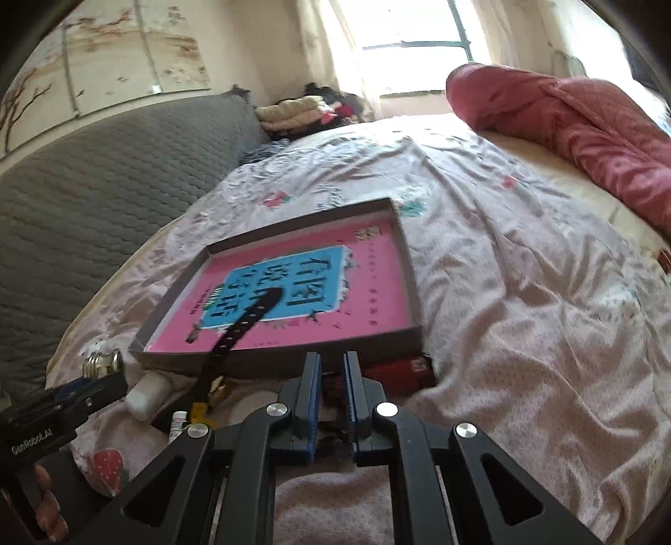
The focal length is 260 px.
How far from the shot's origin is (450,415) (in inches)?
4.94

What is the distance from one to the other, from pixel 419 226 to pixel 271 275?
7.42 inches

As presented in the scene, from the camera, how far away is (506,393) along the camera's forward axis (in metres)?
0.117

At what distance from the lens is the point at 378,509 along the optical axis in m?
0.098

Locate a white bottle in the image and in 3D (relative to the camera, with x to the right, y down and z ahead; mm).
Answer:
(147,394), at (-180, 98, 188)

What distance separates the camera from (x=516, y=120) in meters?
0.550

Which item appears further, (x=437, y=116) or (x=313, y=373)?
(x=437, y=116)

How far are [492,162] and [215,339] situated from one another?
581mm

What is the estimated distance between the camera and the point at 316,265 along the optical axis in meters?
0.286

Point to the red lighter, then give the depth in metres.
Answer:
[399,371], 0.149 metres

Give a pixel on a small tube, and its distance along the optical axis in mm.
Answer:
(177, 426), 147 mm

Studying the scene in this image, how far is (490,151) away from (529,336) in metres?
0.537

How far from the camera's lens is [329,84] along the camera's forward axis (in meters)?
1.932

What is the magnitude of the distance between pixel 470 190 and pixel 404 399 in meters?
0.329

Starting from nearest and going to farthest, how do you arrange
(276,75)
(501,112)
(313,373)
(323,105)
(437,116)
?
1. (313,373)
2. (501,112)
3. (437,116)
4. (323,105)
5. (276,75)

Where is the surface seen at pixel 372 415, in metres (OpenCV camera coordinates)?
(0.013, 0.039, 0.076)

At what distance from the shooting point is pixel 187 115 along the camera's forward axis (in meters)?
0.903

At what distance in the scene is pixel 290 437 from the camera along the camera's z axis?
0.069m

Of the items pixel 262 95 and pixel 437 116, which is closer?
pixel 437 116

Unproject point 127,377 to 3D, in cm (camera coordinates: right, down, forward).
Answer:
(-24.4, 10.0, 22.1)
